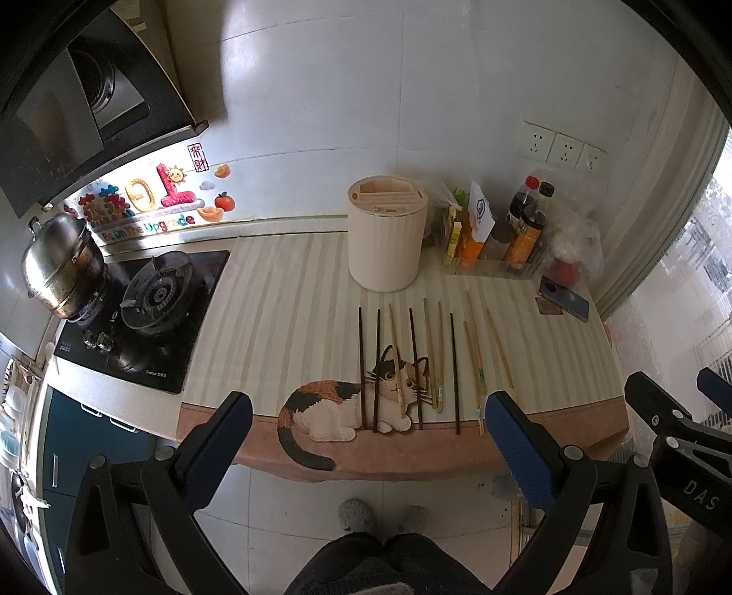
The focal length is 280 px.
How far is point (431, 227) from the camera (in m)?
0.578
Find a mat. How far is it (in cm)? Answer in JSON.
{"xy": [284, 293], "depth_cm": 55.7}
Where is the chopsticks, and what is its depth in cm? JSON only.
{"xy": [415, 366], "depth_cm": 47.0}
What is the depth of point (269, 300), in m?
0.547
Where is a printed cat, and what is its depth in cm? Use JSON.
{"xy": [347, 403], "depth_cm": 43.4}
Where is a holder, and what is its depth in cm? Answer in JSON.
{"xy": [388, 238], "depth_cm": 44.2}
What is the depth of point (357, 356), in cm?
48.3
